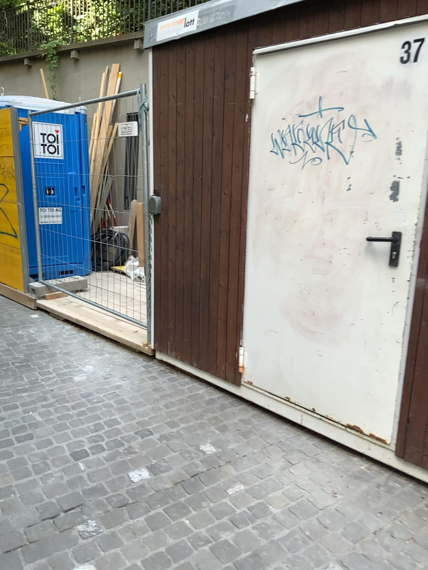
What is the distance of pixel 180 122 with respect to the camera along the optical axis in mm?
3188

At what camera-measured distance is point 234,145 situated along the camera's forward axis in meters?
2.87

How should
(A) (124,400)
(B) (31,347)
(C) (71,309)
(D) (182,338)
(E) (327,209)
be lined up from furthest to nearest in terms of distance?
1. (C) (71,309)
2. (B) (31,347)
3. (D) (182,338)
4. (A) (124,400)
5. (E) (327,209)

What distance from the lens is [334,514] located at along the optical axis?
2139mm

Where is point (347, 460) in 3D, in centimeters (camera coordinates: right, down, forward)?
(71, 95, 254)

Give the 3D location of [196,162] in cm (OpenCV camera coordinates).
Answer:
(-12, -80, 313)

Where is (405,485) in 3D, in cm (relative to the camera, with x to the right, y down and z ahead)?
(95, 100, 236)

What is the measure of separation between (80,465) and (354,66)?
2.41m

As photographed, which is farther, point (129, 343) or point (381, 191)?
point (129, 343)

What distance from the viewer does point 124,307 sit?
470cm

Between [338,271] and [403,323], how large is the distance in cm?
42

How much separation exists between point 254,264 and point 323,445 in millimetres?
1114

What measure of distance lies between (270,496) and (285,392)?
0.73 m

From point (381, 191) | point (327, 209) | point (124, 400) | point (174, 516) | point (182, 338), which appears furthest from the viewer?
point (182, 338)

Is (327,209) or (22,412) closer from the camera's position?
(327,209)

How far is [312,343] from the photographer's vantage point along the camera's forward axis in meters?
2.66

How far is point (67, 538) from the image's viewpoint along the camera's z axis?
1966mm

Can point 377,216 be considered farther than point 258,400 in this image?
No

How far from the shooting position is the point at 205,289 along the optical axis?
3.23 metres

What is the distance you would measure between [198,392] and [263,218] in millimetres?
1327

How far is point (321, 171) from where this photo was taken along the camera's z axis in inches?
97.1

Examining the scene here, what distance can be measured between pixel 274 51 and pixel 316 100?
405 mm

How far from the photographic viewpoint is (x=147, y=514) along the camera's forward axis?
212 cm
